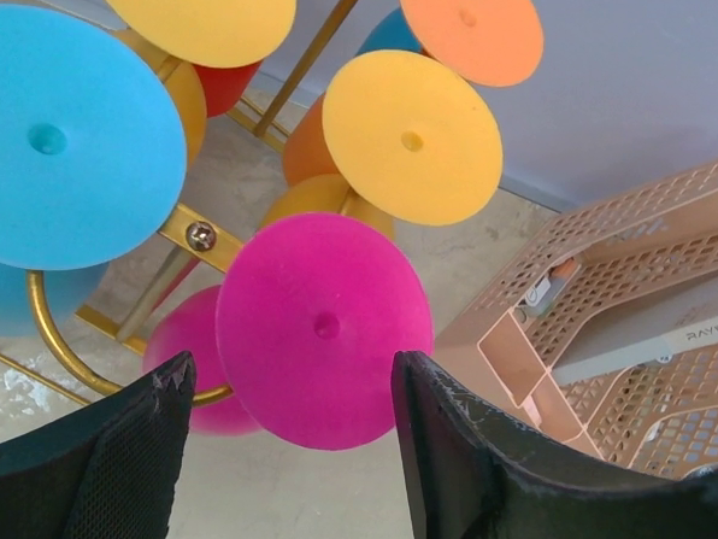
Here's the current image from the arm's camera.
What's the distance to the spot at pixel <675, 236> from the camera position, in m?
approx. 0.649 meters
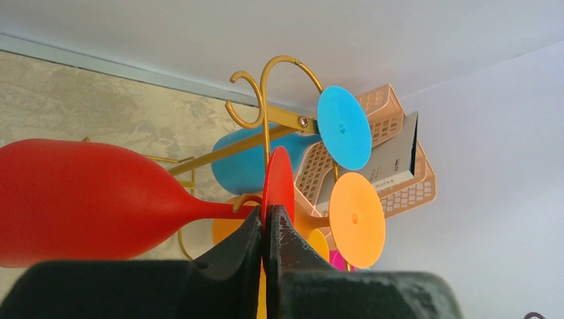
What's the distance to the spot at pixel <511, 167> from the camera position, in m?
approx. 0.755 meters
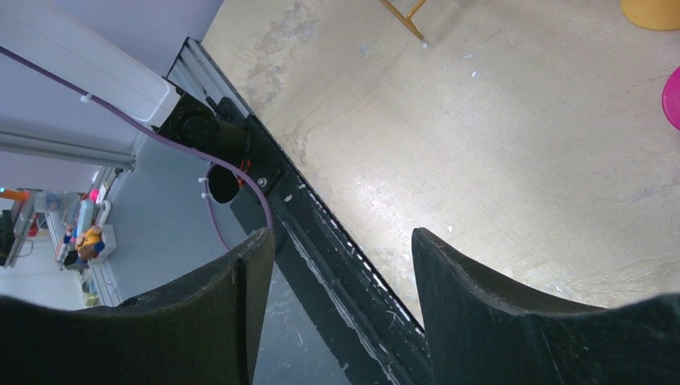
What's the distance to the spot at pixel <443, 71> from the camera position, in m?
approx. 0.386 meters
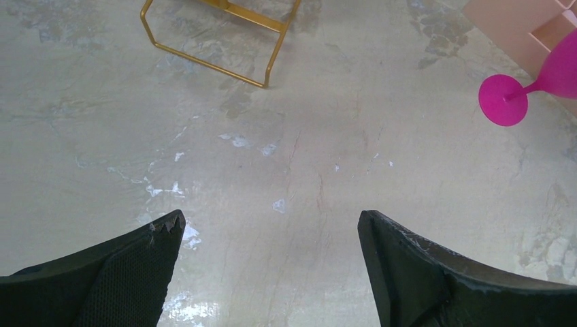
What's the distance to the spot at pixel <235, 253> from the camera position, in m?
approx. 0.339 meters
